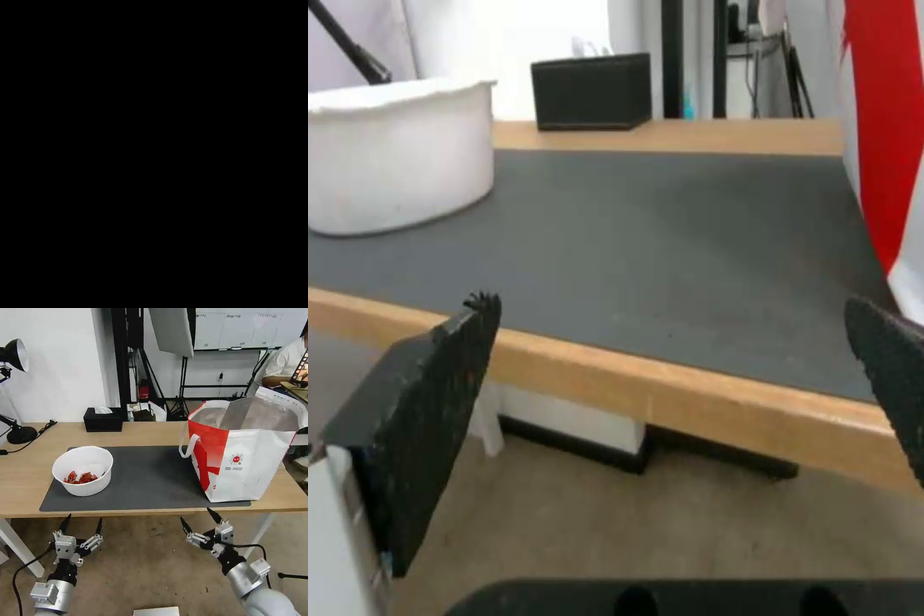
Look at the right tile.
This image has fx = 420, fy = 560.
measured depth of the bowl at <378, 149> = 384 millimetres
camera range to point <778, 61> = 2576 millimetres
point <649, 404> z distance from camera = 244 millimetres
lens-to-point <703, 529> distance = 1067 millimetres
